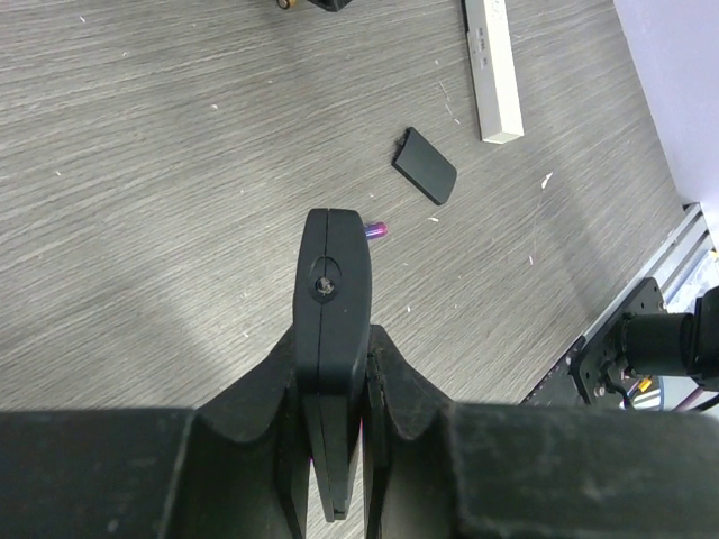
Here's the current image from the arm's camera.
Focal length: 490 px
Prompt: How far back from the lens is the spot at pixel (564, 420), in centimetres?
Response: 3.4

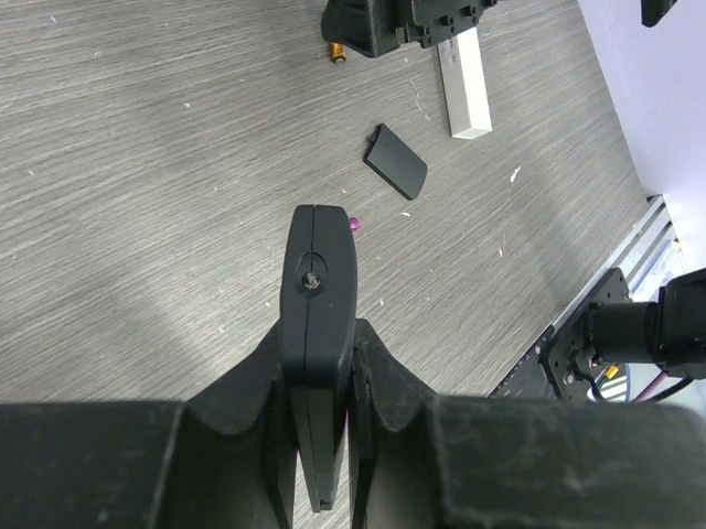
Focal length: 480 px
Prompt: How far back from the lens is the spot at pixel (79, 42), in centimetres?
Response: 24.9

